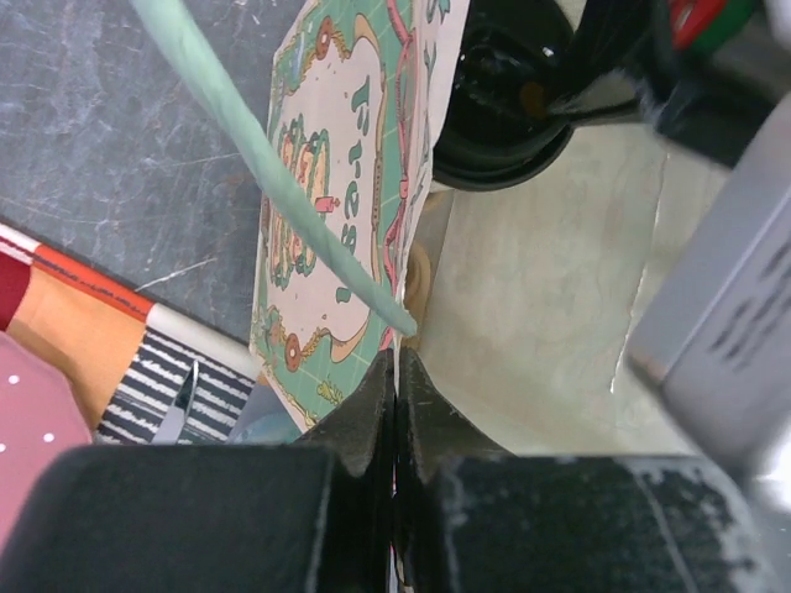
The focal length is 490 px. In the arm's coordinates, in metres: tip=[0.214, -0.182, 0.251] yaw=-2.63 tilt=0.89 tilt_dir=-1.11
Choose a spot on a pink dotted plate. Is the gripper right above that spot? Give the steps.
Pink dotted plate: pixel (42, 423)
Spot straight below the gripper: (383, 323)
Gap right in the image ≈ -0.255 m
Gap up in the image ≈ -0.070 m
Image right, in the arm's axes = (cos(yaw), sin(yaw)) = (cos(-2.63), sin(-2.63)) = (-0.872, -0.490)
Image up, in the arm's axes = (-sin(yaw), cos(yaw)) = (0.490, -0.872)
Move = gap right * image right + gap up * image up = -0.255 * (-0.872, -0.490) + (-0.070) * (0.490, -0.872) = (0.188, 0.186) m
Target = tip + move = (0.214, -0.182) + (0.188, 0.186) = (0.402, 0.004) m
Distance to move = sqrt(0.188^2 + 0.186^2) = 0.264 m
Lined up (within 0.02 m)? 0.264 >= 0.02, so no
